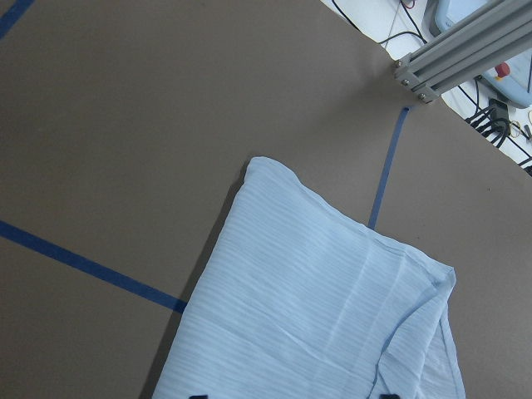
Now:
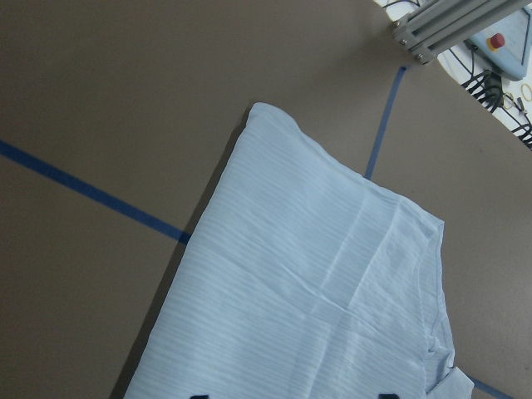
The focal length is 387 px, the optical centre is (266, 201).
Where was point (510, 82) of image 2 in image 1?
[517, 110]
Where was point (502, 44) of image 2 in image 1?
[507, 73]
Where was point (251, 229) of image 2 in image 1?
[250, 293]
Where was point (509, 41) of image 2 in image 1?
[515, 69]
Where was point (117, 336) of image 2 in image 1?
out of view
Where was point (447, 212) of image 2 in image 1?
[455, 257]
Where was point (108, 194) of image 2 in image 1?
[98, 267]
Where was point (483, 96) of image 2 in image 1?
[489, 128]
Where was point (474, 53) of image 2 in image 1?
[478, 82]
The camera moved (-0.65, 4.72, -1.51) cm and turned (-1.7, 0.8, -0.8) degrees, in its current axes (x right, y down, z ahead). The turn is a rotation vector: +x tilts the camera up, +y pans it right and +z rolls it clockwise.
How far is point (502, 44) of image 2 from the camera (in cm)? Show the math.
Match in image 1: (507, 73)
Lens distortion: small
Without the rotation = (507, 73) rotated by (1.7, -0.8, 0.8) degrees = (504, 65)
Shift in y = 65 − 44 = 21 px
Pixels from centre = 65 − 201 = -136 px
Depth = (focal length × move down − pixels from centre × move ahead) / shift = (387 × 4.72 − (-136) × (-1.51)) / 21 = (1826.64 − 205.36) / 21 = 1621.28 / 21 = 77.2 cm
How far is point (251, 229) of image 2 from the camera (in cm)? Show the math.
Match in image 1: (250, 293)
Lens distortion: small
Without the rotation = (250, 293) rotated by (1.7, -0.8, 0.8) degrees = (244, 281)
Shift in y = 281 − 229 = 52 px
Pixels from centre = 281 − 201 = 80 px
Depth = (focal length × move down − pixels from centre × move ahead) / shift = (387 × 4.72 − 80 × (-1.51)) / 52 = (1826.64 − (-120.8)) / 52 = 1947.44 / 52 = 37.5 cm
